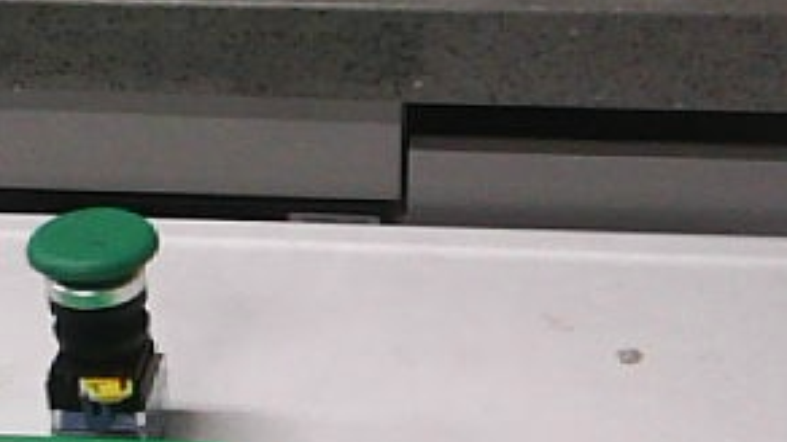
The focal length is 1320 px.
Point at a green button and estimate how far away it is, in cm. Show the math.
Pixel: (101, 243)
Endpoints: (28, 247), (157, 247)
Size in the image = 157 − 28 = 129 px
Real size ≈ 3.7 cm
Distance = focal length × real size / size in the image = 1320 × 3.7 / 129 = 37.9 cm
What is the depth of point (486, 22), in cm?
49.9
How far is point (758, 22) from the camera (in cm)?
48.7
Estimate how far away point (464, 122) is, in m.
0.549
